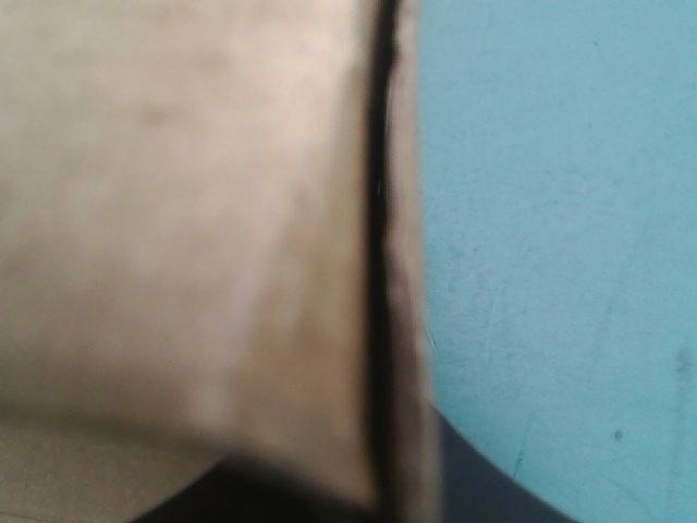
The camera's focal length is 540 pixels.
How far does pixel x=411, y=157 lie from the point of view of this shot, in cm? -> 24.1
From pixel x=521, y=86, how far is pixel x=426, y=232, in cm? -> 8.1
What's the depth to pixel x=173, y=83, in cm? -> 24.9
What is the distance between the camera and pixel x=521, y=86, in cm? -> 24.5
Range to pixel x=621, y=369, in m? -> 0.208
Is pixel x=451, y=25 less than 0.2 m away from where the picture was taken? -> no
